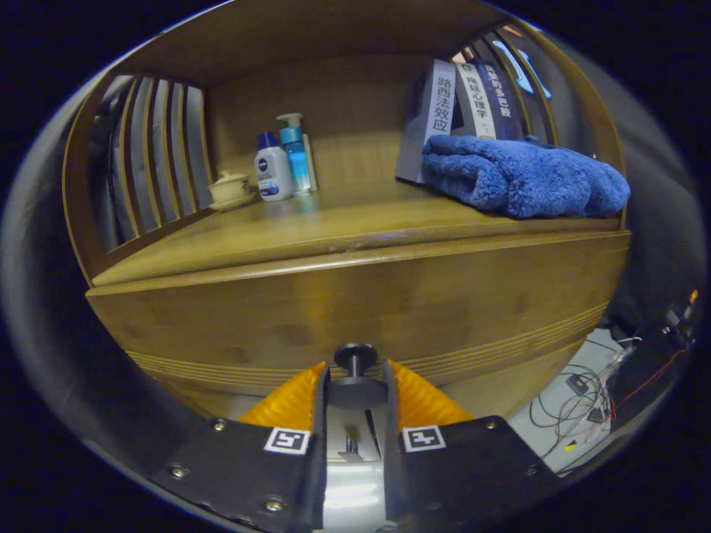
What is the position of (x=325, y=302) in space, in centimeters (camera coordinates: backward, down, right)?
(-12.5, 2.1, -1.6)

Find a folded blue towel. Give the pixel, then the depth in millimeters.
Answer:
(523, 178), 109 millimeters

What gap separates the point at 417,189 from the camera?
0.934 ft

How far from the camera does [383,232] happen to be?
12.6 cm

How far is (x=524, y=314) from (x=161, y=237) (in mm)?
426

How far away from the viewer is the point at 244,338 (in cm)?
13.5

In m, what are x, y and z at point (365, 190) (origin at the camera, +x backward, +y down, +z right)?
(-0.319, -0.120, 0.013)

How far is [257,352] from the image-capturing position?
0.139 metres

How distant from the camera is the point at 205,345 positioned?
13.8 centimetres

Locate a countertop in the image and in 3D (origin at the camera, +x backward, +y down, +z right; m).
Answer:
[294, 237], at (-0.137, -0.020, -0.035)

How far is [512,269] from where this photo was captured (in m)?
0.122

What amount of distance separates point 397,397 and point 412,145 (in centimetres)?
38.0

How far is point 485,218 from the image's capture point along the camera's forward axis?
13.2cm

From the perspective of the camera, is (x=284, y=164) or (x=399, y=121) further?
(x=399, y=121)

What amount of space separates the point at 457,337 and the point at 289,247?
120 mm

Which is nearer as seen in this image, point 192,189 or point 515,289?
point 515,289

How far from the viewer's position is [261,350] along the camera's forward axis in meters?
0.139

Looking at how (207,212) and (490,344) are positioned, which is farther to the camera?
(207,212)

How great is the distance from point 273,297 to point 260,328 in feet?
0.090

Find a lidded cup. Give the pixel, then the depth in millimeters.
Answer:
[229, 189], 351 millimeters

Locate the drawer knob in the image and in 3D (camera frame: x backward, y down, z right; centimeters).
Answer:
(355, 359), at (-13.2, 6.2, 0.0)
